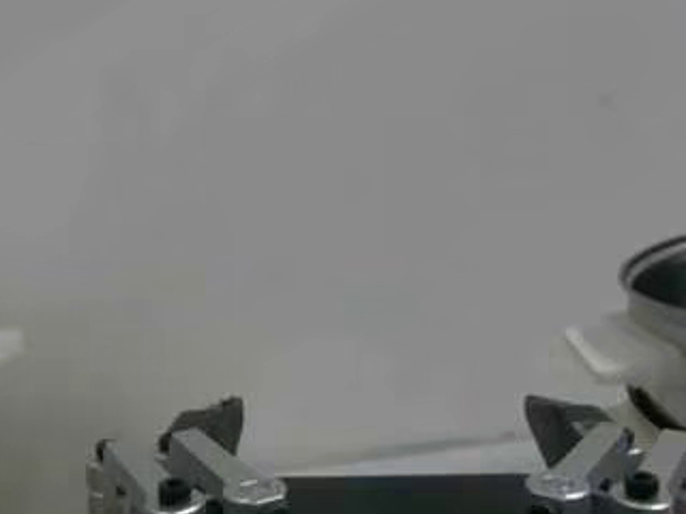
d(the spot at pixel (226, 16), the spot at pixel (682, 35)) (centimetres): 43
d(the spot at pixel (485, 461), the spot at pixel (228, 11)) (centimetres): 50
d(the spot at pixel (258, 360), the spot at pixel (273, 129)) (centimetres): 24
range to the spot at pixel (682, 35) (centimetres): 64
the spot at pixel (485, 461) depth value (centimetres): 69
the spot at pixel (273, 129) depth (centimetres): 68
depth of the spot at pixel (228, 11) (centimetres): 66
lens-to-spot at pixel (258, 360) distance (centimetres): 73
